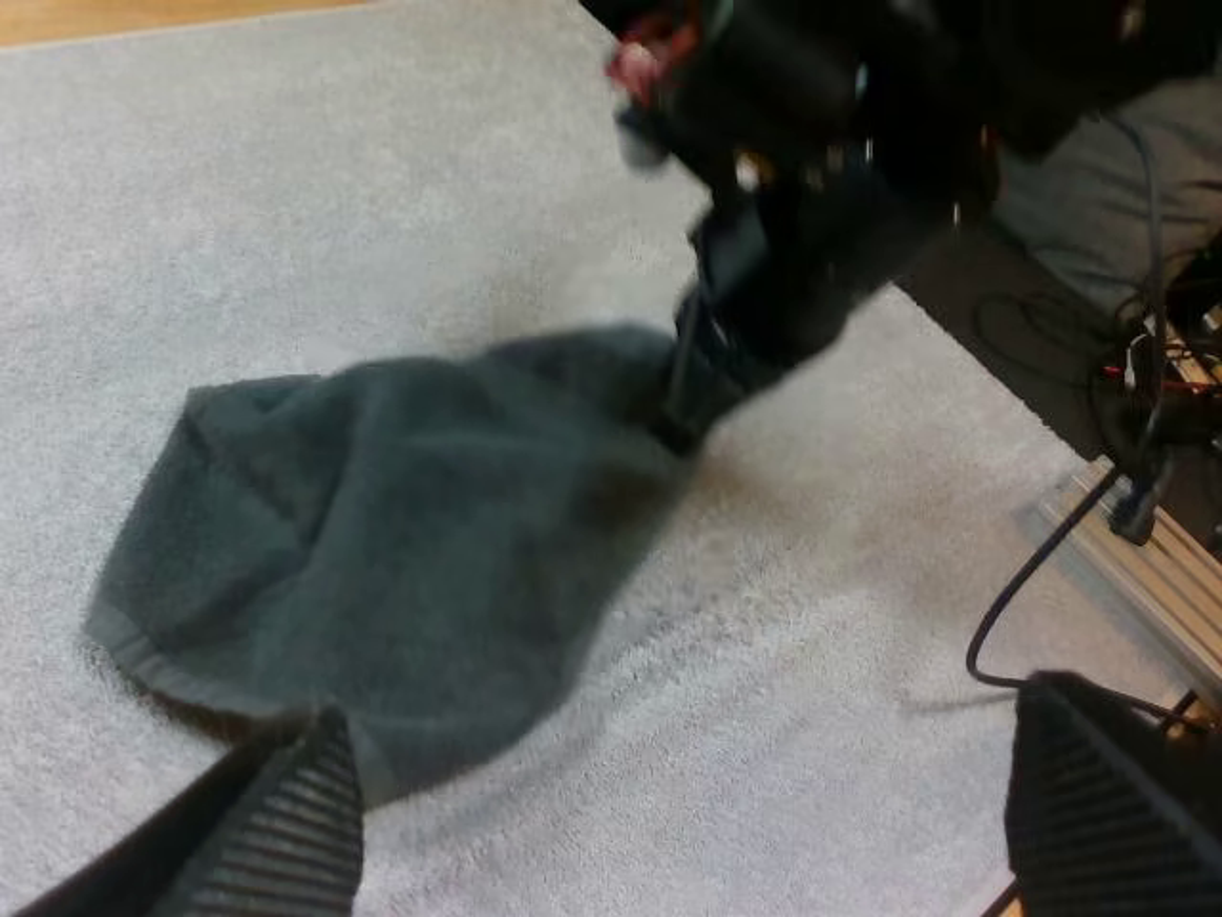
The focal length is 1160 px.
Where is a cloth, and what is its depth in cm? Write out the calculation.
Position in the image: (396, 543)
Edge pixels: (190, 399), (600, 612)
Apparent span = sqrt((600 - 190)^2 + (612 - 399)^2) = 462 px
Actual span: about 20.1 cm
Depth = focal length * actual span / apparent span = 1160 * 20.1 / 462 = 50.5 cm
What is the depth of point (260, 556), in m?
0.475
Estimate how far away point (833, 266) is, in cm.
37.8
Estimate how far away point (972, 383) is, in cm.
71.8
